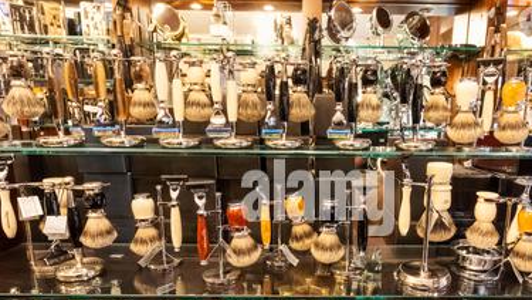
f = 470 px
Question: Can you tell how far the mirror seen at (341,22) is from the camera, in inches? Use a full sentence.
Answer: Measured from the camera, the mirror seen at (341,22) is 33.9 inches away.

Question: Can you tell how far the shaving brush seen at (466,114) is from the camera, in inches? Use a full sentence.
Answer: Measured from the camera, the shaving brush seen at (466,114) is 29.6 inches away.

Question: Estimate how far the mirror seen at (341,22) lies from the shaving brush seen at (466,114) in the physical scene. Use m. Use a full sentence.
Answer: A string stretched from the shaving brush seen at (466,114) to the mirror seen at (341,22) would measure 0.295 meters.

